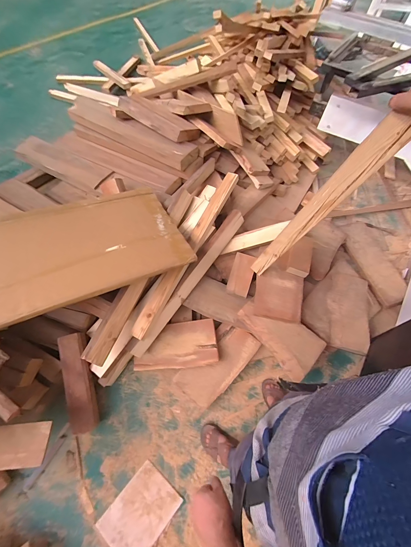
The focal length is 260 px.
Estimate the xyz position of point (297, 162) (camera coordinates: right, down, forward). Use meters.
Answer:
(0.724, -0.873, 2.050)

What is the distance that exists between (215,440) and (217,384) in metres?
0.237

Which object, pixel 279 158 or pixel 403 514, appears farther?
pixel 279 158

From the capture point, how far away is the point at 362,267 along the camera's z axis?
5.418 feet

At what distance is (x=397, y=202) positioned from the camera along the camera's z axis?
204.9cm

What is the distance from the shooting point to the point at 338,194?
70.8 cm

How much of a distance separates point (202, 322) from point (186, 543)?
897 millimetres

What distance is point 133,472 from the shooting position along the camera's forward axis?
1.155 metres

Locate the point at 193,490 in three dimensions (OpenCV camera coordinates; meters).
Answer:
(-0.054, 0.941, 1.131)

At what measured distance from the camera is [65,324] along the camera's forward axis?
1364 mm

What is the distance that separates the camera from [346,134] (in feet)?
6.695

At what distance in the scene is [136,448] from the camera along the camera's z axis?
1188mm

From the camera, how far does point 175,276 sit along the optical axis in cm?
132.8

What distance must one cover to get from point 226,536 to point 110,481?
0.932 m

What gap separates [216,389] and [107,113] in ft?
6.266

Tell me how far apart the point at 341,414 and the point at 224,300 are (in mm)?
1082

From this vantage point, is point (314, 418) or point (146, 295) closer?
point (314, 418)

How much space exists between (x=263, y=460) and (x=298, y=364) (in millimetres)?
890

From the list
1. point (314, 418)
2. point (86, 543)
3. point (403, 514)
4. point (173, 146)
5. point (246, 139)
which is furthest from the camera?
point (246, 139)

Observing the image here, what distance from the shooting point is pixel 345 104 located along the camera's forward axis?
174.5 cm

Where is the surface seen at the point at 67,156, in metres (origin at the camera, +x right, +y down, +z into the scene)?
(-0.958, -0.815, 1.810)

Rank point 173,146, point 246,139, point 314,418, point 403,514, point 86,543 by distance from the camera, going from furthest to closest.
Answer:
1. point 246,139
2. point 173,146
3. point 86,543
4. point 314,418
5. point 403,514

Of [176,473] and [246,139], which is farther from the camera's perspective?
[246,139]
